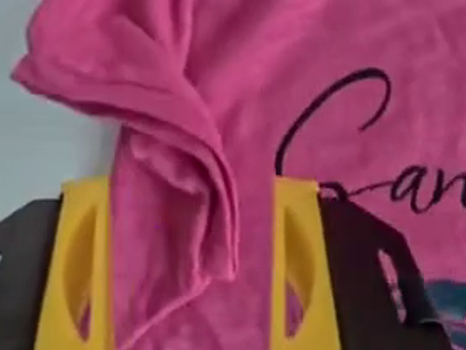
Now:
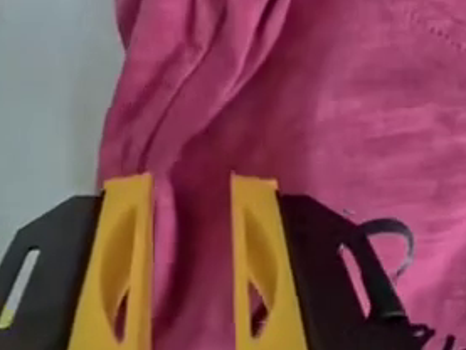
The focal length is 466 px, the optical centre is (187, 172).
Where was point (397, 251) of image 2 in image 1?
[379, 92]
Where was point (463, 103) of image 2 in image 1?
out of view
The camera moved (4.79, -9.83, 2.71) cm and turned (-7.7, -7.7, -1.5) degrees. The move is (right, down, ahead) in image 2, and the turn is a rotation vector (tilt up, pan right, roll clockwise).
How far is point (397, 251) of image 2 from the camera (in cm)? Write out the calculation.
Match in image 1: (379, 92)
Lens distortion: too large to triangulate
Depth by eye: about 18.6 cm
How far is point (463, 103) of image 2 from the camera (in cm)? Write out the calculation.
Match in image 1: out of view, so can't triangulate
Depth by eye: about 16.7 cm
